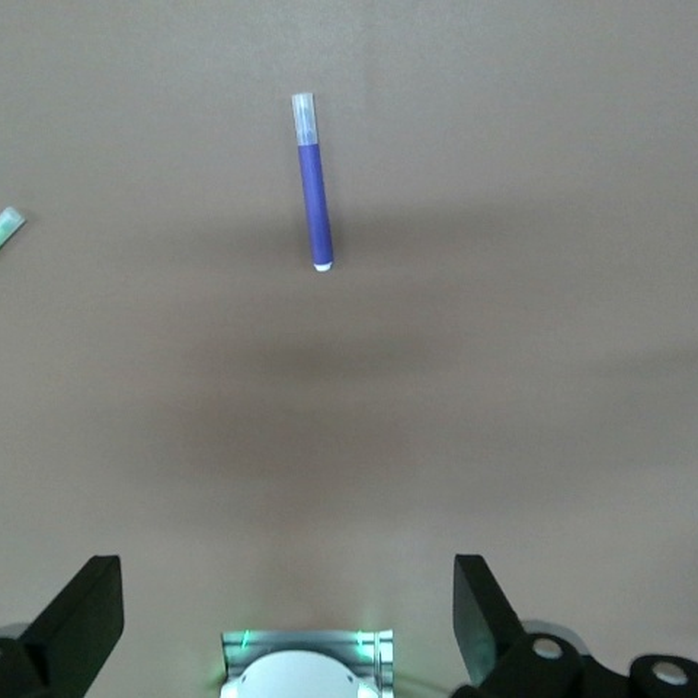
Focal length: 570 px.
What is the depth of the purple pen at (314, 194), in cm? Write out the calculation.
Real size ≈ 13.1 cm
Edge pixels: (302, 93), (324, 270)
Apparent size = √((324 − 302)² + (270 − 93)²) = 178 px
Depth = focal length × real size ÷ apparent size = 570 × 13.1 ÷ 178 = 41.9 cm
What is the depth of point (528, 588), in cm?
59.8
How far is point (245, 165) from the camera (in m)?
0.430
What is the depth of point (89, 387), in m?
0.517
